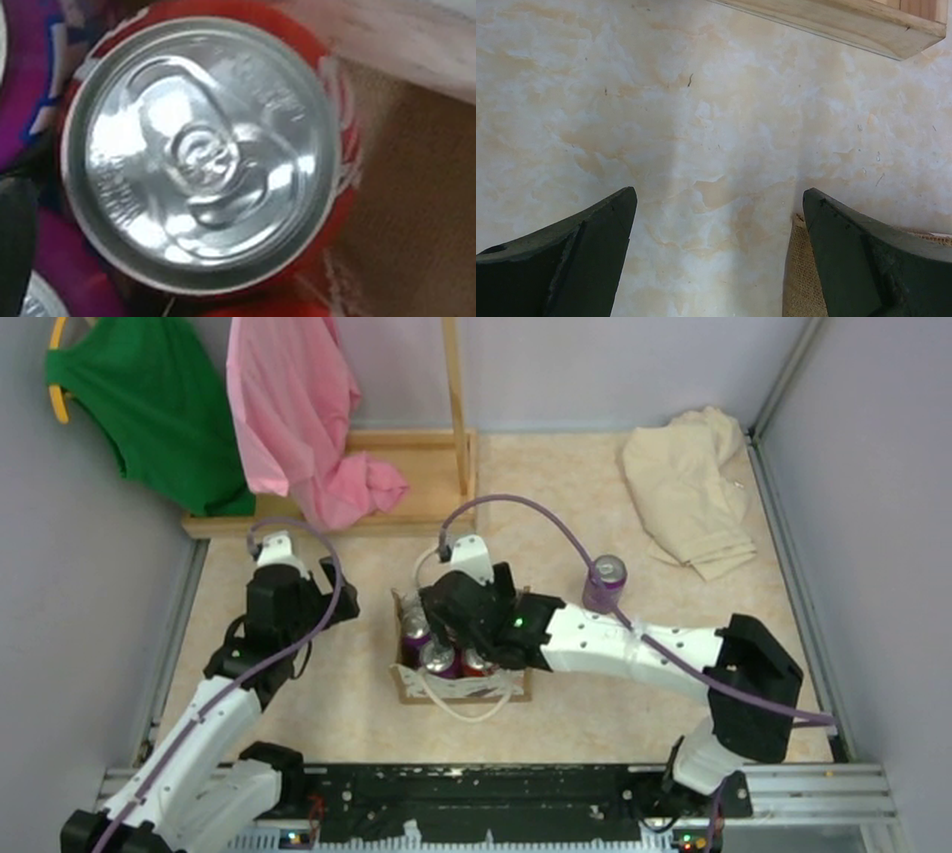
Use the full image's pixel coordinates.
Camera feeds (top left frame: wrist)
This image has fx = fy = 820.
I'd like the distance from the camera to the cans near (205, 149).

15.8 centimetres

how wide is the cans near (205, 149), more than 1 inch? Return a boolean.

true

